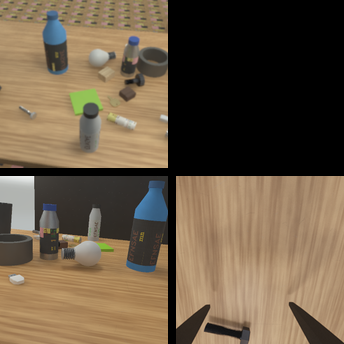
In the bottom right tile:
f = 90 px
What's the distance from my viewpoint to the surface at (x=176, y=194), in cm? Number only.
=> 9.3
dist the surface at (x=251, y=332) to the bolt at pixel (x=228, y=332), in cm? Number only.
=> 3.8
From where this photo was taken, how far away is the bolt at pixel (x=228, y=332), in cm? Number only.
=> 12.3
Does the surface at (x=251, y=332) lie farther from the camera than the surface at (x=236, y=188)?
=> yes
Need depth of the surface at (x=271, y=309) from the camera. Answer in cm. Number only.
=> 13.2
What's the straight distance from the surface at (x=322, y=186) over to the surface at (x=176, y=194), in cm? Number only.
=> 16.6
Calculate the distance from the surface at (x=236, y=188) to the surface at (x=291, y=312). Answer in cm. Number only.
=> 18.0
